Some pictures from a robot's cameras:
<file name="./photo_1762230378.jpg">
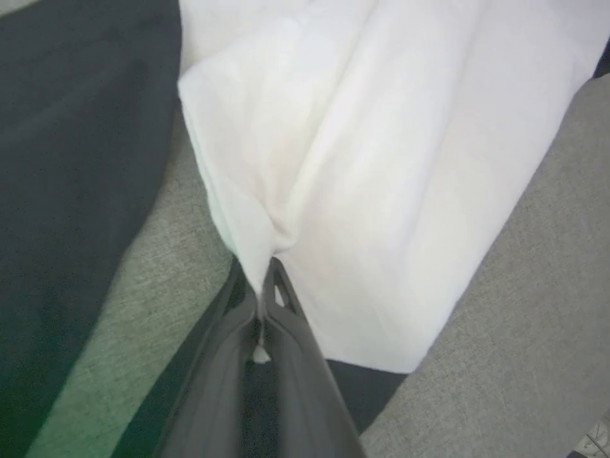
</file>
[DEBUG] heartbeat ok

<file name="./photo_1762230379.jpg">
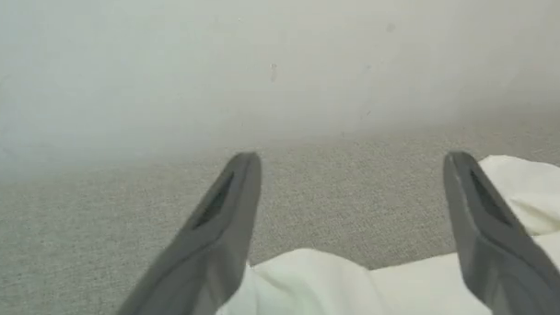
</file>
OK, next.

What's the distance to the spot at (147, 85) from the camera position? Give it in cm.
Its depth is about 41.1 centimeters.
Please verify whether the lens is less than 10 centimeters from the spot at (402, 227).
no
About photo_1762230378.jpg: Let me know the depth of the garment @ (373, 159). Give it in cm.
About 13.3 centimeters from the camera.
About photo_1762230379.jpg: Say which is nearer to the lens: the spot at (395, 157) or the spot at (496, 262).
the spot at (496, 262)
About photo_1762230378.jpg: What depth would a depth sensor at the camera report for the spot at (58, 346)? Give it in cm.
Roughly 8.5 centimeters from the viewpoint.
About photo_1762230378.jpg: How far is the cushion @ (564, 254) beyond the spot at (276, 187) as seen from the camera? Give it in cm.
About 6.0 centimeters further away.
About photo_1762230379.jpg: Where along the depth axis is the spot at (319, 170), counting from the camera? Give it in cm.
Depth: 33.5 centimeters.
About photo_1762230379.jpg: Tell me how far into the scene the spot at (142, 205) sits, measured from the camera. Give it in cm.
Its depth is about 29.7 centimeters.
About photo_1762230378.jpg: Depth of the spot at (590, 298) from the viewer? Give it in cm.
Around 18.2 centimeters.
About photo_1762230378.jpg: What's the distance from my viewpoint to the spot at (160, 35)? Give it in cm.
Approximately 11.4 centimeters.
